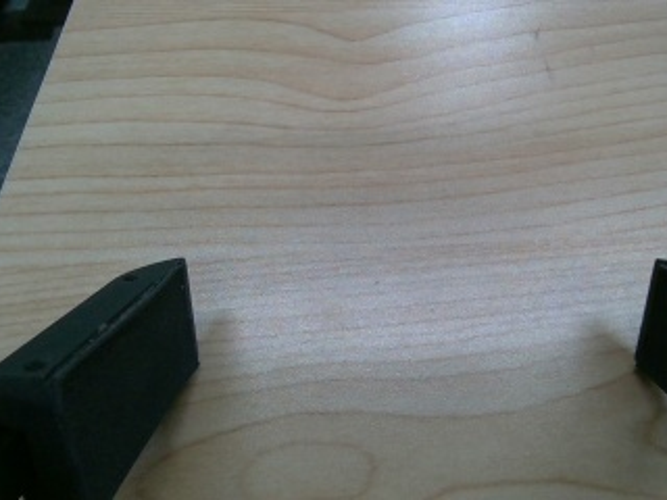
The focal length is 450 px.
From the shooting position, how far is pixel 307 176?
0.118 m

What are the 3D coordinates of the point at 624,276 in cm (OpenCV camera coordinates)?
(6.8, 0.6, 9.9)

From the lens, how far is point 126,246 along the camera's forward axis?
0.113 metres

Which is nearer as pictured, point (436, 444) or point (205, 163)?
point (436, 444)

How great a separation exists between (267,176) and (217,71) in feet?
0.138

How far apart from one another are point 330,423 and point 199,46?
0.117 metres

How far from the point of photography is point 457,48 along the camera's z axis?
0.442 feet

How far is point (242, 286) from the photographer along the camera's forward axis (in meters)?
0.106

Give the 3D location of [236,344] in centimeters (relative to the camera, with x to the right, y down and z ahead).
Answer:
(-2.1, 2.1, 10.1)

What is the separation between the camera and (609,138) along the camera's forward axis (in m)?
0.116

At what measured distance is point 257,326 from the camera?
0.102m

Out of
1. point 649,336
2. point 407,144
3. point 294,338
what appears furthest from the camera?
point 407,144

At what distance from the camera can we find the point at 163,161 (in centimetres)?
12.4

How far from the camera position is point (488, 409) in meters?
0.090

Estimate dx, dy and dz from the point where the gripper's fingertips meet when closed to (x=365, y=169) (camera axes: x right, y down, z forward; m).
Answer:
(-0.012, -0.028, 0.006)

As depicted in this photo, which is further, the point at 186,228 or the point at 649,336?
the point at 186,228

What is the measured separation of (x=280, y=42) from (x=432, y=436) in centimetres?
11.9

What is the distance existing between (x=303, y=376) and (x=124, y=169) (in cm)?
7.3

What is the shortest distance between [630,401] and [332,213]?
0.255ft

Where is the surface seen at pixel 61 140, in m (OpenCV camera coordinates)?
(-0.074, -0.030, 0.130)

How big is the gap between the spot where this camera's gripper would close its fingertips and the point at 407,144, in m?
0.037

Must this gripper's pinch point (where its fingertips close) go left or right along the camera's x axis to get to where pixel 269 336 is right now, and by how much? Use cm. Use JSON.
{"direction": "left", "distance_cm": 3.4}

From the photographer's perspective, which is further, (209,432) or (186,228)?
(186,228)

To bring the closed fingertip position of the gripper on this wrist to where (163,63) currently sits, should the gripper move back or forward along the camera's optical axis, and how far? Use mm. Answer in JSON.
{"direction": "forward", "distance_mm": 28}

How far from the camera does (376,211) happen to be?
4.41 inches

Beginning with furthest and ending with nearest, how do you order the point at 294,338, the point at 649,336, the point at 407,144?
the point at 407,144 > the point at 294,338 > the point at 649,336

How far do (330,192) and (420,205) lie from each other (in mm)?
23
